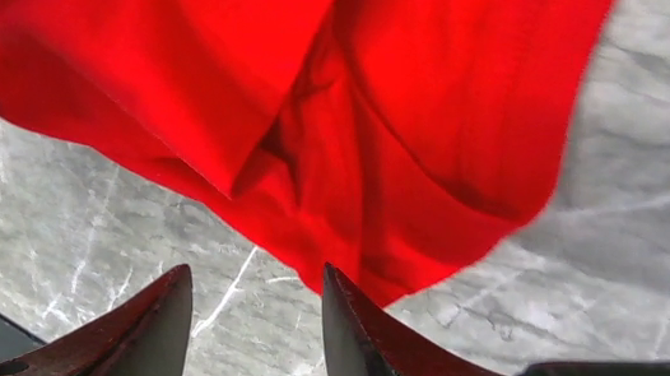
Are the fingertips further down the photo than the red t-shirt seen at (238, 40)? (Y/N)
Y.
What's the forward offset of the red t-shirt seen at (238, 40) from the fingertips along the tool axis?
Approximately 0.048 meters.
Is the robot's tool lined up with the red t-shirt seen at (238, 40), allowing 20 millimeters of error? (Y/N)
N.
